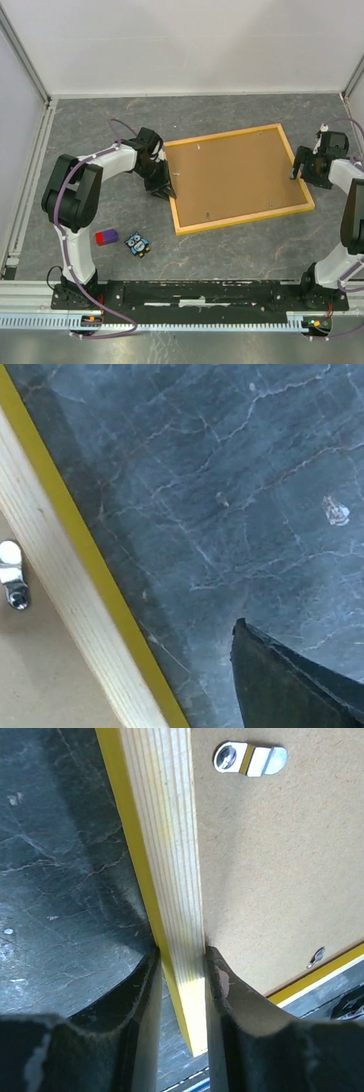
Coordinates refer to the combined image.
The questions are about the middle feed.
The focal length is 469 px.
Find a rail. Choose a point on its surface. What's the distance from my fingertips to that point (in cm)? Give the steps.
Where the fingertips would meet: at (111, 634), depth: about 15.0 cm
Rail: at (28, 526), depth: about 13.6 cm
Forward = object depth - fingertip depth = 13.6 - 15.0 = -1.4 cm
Right of the fingertips: about -2.4 cm
Down from the fingertips: about -3.3 cm
Total distance = sqrt(forward^2 + right^2 + down^2) = sqrt((-1.4)^2 + (-2.4)^2 + (-3.3)^2) = 4.3 cm
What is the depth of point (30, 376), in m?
0.139
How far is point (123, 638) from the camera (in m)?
0.147
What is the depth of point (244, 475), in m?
0.141
